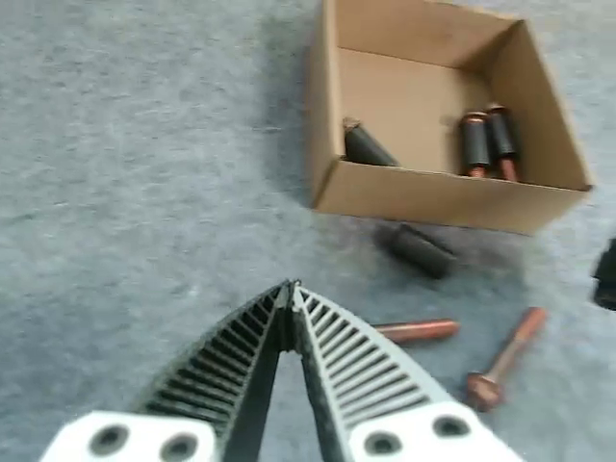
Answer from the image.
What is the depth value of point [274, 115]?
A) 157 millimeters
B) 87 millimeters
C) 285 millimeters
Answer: C
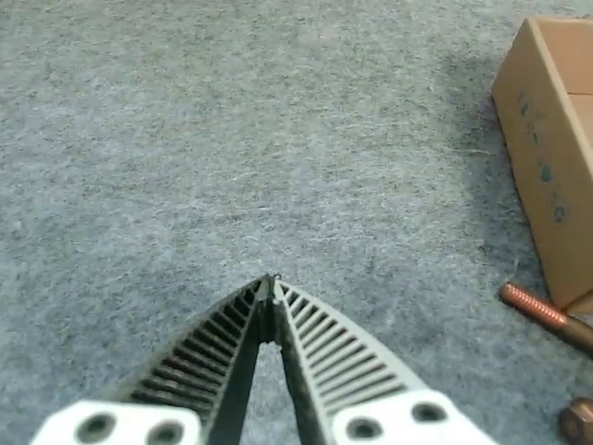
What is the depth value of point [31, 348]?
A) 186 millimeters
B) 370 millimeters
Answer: A
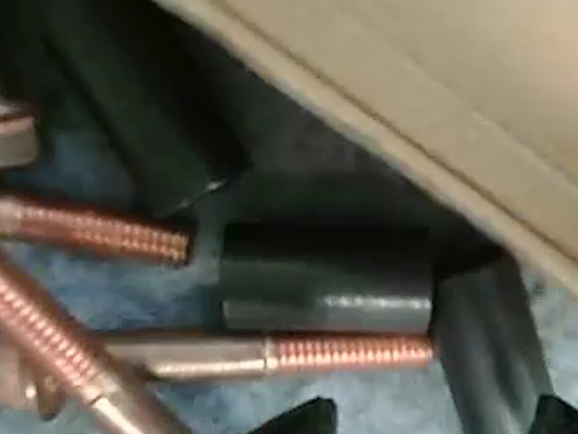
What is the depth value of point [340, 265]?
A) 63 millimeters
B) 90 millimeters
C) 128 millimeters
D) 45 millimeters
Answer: C
